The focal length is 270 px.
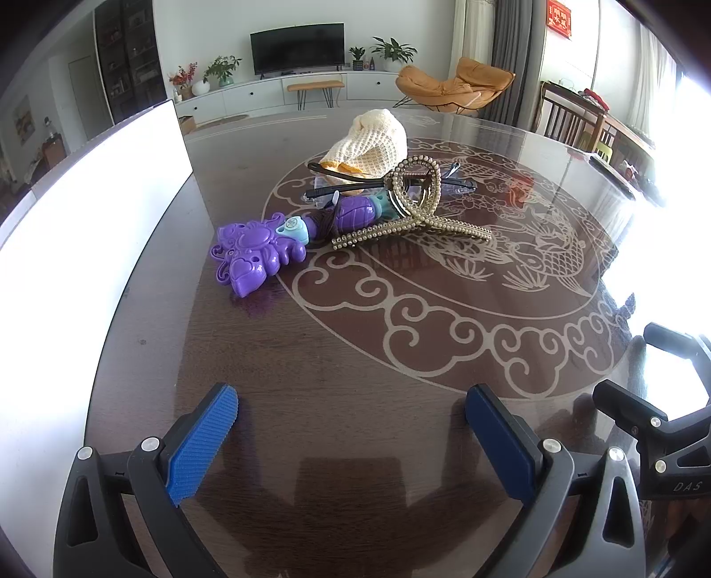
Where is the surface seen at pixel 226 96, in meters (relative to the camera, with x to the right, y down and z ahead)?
(-1.157, -2.024, 1.831)

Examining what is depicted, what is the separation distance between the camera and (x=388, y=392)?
11.5cm

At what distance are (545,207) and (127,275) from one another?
383 mm

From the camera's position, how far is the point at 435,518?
0.082m

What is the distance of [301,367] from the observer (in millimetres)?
123

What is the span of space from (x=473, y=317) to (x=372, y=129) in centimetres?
16.6

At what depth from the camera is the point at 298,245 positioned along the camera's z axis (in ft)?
0.479

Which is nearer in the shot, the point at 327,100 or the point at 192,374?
the point at 192,374

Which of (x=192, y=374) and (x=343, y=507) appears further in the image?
(x=192, y=374)

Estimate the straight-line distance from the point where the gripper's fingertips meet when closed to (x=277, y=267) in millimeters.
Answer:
70

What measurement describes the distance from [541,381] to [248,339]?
15.4 centimetres

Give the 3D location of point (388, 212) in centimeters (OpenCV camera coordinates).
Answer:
(2.6, -6.3, 17.2)

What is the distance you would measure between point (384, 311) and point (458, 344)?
0.042m

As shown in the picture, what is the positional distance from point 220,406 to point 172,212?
0.686ft

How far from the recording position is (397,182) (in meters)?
0.147

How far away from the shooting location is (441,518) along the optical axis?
0.081 metres

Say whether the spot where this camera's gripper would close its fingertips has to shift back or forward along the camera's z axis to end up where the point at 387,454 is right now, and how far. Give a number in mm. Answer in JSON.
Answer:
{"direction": "back", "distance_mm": 31}

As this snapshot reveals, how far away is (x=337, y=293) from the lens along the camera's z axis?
14.7 cm

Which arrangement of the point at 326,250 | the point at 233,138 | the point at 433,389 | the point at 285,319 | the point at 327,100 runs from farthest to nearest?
the point at 327,100
the point at 233,138
the point at 326,250
the point at 285,319
the point at 433,389

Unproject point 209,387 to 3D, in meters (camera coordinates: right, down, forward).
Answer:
(-0.066, 0.037, 0.116)

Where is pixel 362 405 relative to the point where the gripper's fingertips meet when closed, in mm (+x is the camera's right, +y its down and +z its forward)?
(6, 7, -18)

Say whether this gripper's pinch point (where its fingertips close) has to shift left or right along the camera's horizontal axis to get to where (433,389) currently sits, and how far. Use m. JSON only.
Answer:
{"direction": "right", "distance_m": 0.039}

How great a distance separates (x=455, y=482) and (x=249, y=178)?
0.930 ft

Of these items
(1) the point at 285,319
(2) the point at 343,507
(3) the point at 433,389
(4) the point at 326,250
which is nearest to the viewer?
(2) the point at 343,507

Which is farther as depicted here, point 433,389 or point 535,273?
point 535,273

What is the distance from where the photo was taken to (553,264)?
164 mm

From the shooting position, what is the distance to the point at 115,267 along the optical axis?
0.464ft
